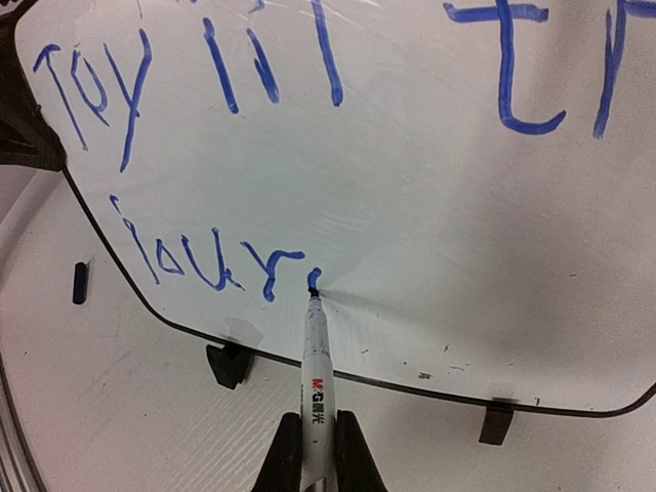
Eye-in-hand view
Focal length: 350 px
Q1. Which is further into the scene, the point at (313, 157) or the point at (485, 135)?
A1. the point at (313, 157)

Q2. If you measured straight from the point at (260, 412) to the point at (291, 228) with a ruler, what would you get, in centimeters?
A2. 13.6 cm

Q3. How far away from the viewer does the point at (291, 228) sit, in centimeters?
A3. 12.6 cm

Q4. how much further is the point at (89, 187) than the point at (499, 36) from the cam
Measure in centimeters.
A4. 9.8 cm

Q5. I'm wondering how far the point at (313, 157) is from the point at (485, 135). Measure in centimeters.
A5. 4.9 cm

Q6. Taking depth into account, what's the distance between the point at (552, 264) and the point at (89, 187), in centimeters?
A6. 21.0 cm

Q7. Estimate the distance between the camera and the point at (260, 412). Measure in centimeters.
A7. 20.3 cm

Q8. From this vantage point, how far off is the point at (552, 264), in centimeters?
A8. 9.5 cm

